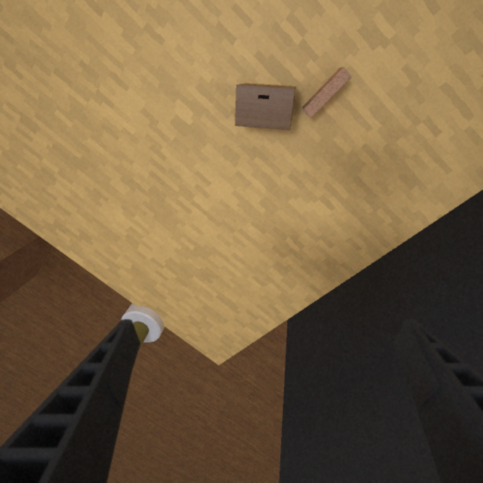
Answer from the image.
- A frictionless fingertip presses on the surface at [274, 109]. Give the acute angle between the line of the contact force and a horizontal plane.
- 90 degrees.
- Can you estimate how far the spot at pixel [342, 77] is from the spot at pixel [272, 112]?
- 3.4 in.
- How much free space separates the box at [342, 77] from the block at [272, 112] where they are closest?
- 0.5 in.
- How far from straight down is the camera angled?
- 31 degrees.
